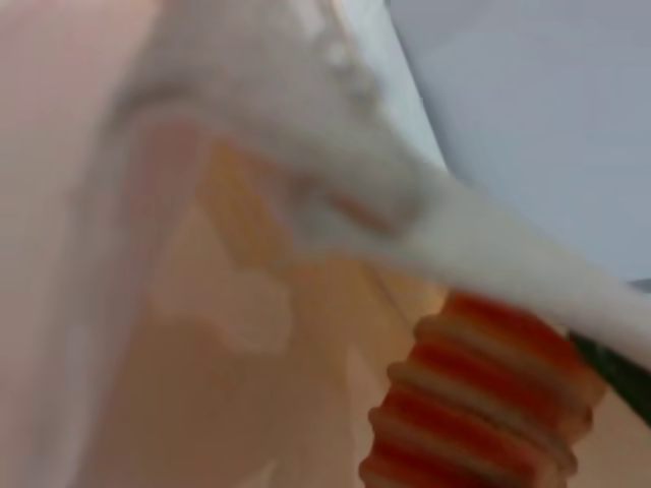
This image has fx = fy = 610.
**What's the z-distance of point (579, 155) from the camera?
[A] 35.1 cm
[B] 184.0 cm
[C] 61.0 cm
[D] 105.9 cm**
C

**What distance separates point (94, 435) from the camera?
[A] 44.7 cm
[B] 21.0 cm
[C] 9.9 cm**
B

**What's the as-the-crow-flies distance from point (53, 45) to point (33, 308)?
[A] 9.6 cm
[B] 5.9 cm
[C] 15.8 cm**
A

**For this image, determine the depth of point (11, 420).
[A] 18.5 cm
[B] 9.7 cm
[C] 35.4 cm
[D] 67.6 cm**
A

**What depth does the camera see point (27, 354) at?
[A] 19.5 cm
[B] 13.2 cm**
A

